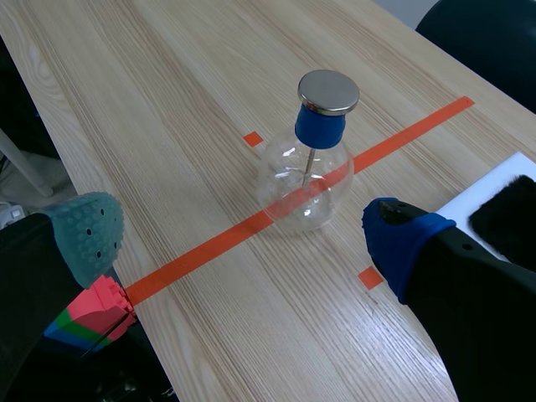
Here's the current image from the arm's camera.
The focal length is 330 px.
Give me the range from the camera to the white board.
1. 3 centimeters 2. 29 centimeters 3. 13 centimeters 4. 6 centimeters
2. 29 centimeters
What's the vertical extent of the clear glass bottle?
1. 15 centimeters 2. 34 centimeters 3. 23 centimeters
1. 15 centimeters
